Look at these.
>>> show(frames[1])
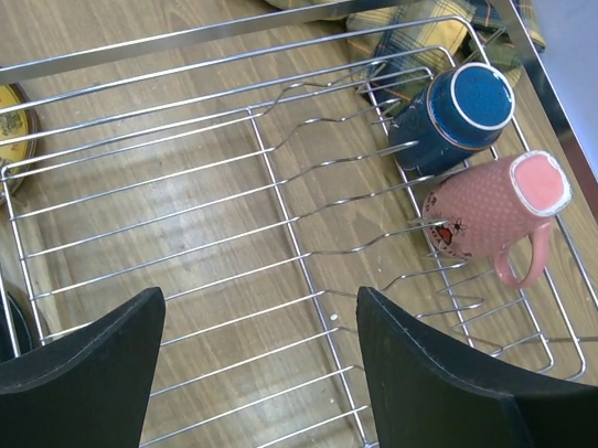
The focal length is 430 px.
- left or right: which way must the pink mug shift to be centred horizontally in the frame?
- Left
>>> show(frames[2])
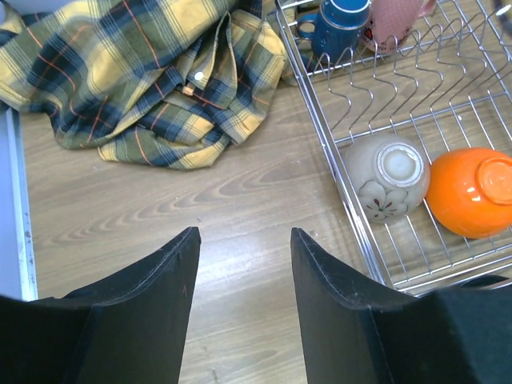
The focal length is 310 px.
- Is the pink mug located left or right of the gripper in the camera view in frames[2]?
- Right
